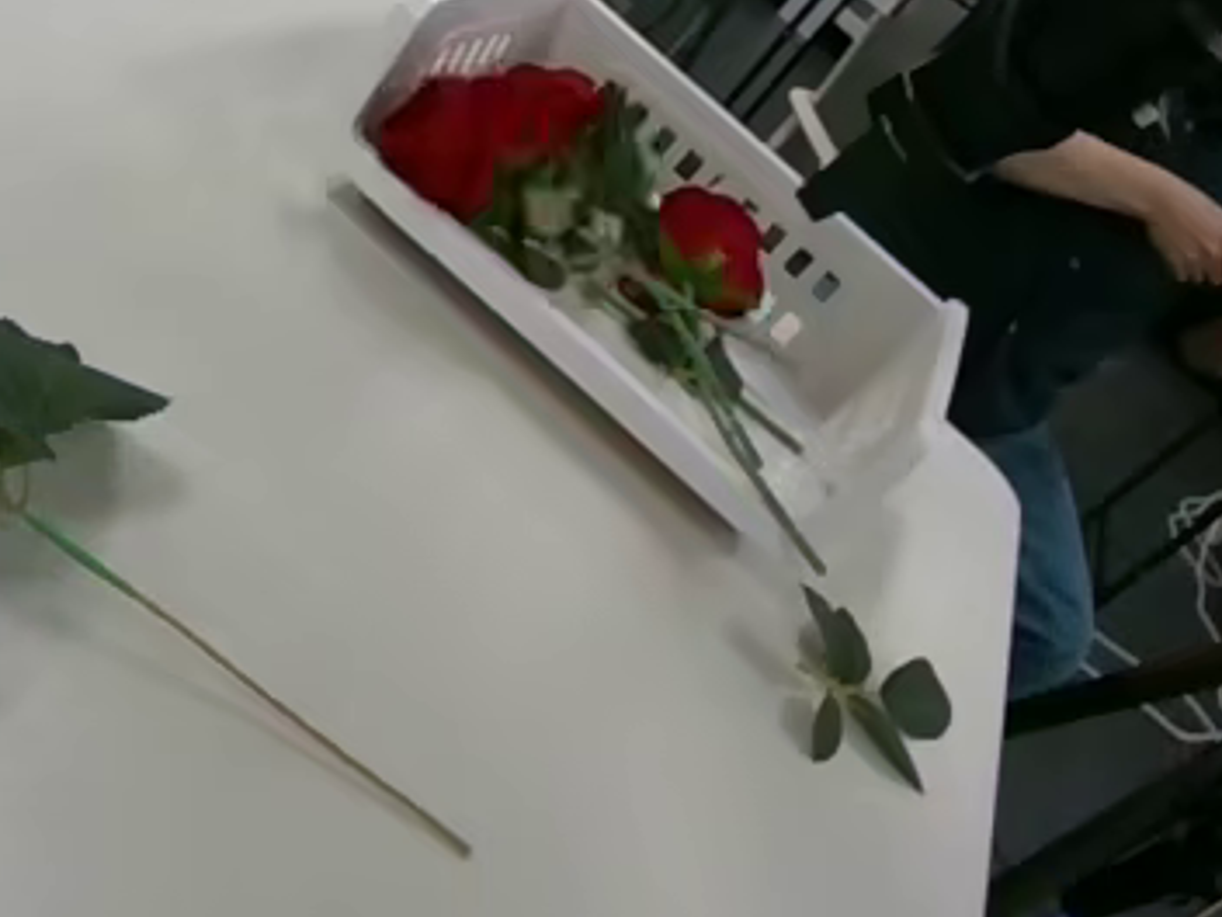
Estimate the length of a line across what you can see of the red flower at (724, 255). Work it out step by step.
Physical size ≈ 9.2 cm
Edges: (677, 188), (757, 302)
Apparent size = sqrt((757 - 677)^2 + (302 - 188)^2) = 139 px
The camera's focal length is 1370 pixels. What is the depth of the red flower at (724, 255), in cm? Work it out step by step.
Distance from the camera = focal length * physical size / apparent size = 1370 * 9.2 / 139 = 90.7 cm
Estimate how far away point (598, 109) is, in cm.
83.9
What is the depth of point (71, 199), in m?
0.625
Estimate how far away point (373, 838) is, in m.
0.473
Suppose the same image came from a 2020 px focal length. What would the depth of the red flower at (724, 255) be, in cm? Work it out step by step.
Distance from the camera = focal length * physical size / apparent size = 2020 * 9.2 / 139 = 133.7 cm
